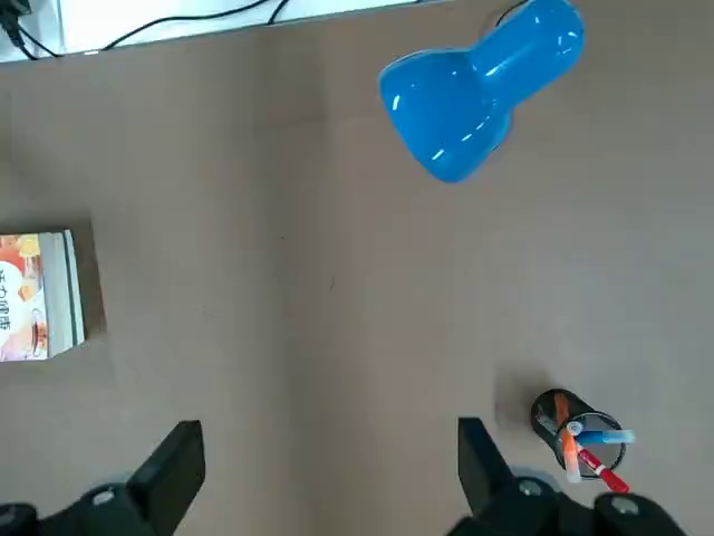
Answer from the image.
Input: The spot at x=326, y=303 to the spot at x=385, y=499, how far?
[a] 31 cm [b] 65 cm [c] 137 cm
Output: a
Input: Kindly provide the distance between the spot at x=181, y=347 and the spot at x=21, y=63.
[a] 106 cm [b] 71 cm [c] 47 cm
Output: c
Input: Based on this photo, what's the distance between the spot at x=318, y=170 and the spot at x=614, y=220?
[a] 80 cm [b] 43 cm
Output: b
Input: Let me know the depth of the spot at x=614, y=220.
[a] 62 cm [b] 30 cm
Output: a
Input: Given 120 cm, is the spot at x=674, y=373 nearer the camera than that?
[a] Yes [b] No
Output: a
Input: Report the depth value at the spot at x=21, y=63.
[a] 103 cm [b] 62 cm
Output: b
